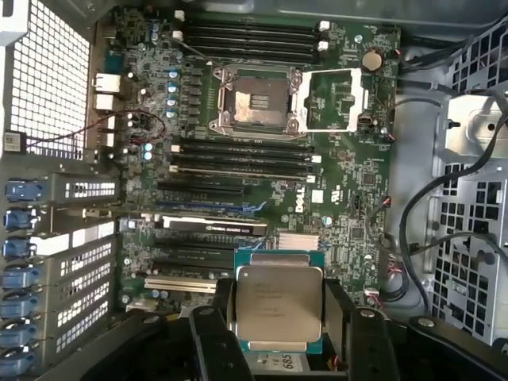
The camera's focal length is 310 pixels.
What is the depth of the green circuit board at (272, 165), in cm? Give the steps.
Actual size ~ 28.4 cm
Endpoints: (123, 158), (388, 172)
Apparent size = sqrt((388 - 123)**2 + (172 - 158)**2) = 265 px
Distance = focal length * actual size / apparent size = 310 * 28.4 / 265 = 33.2 cm
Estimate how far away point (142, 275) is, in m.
0.336
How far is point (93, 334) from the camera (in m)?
0.300
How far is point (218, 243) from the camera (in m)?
0.336
